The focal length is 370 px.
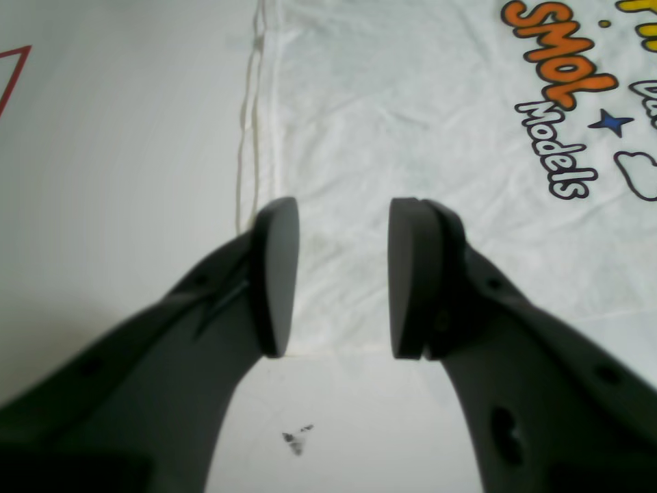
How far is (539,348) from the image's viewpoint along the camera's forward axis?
0.204ft

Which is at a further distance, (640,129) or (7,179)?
(7,179)

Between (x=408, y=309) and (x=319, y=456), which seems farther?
(x=319, y=456)

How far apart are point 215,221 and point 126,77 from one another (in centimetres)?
22.4

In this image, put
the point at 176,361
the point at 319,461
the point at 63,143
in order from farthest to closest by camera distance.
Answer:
the point at 63,143 → the point at 319,461 → the point at 176,361

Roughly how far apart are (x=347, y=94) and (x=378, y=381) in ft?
0.797

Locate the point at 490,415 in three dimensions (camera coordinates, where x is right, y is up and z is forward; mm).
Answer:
(34, -36, 76)

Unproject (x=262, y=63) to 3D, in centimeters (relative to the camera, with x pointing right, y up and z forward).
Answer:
(-6.3, 17.7, 36.6)

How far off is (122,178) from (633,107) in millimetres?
427

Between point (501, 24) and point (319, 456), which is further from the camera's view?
point (501, 24)

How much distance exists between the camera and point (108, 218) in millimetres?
316

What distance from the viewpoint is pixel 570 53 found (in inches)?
12.43

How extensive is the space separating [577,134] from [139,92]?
40.1 cm

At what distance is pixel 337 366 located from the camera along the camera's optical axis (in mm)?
228

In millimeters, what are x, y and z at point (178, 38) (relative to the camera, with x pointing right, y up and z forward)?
(-162, 226, 413)

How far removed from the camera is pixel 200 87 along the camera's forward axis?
367 millimetres

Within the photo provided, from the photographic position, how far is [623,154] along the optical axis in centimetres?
26.5

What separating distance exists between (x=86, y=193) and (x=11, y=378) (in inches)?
6.04

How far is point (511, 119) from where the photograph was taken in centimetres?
29.4

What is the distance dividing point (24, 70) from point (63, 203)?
0.228 metres

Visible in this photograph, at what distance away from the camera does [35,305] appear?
0.292m

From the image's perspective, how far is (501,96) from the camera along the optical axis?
0.306 meters

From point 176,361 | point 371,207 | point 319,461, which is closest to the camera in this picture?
point 176,361
